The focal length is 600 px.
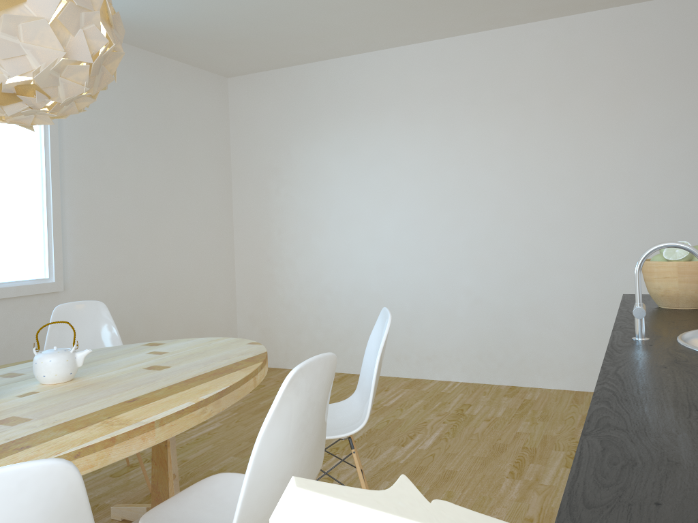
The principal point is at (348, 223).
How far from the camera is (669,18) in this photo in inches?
160

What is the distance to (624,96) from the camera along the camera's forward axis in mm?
4189

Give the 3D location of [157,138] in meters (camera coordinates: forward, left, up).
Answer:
(4.82, 1.53, 0.68)

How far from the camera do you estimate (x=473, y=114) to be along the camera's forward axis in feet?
15.3

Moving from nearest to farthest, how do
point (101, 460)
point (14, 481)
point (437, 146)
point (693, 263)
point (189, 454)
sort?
point (14, 481)
point (101, 460)
point (693, 263)
point (189, 454)
point (437, 146)

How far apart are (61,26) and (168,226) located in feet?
10.8

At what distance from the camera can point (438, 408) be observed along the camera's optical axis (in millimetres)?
4041

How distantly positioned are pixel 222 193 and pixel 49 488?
15.6 feet

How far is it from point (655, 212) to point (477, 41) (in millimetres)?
1801

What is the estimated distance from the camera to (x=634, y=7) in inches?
164

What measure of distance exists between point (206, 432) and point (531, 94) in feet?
10.7

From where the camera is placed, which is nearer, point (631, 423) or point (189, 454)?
point (631, 423)

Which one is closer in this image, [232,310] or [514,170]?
[514,170]

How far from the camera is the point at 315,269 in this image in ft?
17.3

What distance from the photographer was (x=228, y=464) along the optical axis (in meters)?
3.20

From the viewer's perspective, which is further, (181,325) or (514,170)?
(181,325)

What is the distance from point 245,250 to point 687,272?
4349 millimetres

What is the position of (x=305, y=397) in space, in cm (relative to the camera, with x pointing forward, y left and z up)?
(149, 11, -43)

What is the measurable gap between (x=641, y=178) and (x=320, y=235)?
2.55m

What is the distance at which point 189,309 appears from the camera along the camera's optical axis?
5072 mm

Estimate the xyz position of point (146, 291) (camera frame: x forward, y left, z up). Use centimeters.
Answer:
(466, 156, -52)

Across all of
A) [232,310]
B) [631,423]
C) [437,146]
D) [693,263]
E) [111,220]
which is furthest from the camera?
[232,310]

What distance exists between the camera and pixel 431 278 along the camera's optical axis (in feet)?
15.8
